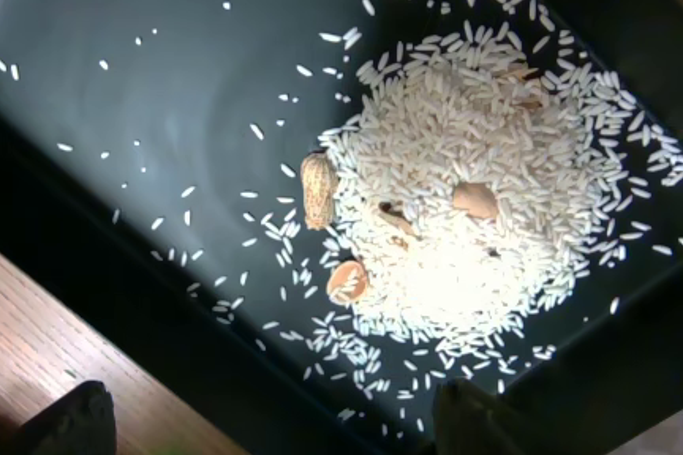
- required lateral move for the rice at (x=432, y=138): Right
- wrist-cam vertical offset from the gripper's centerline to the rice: Up by 2.2 cm
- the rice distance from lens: 17.3 cm
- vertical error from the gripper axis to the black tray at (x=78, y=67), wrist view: Up by 4.2 cm
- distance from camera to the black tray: 18.8 cm
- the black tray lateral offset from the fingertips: Left by 7.0 cm
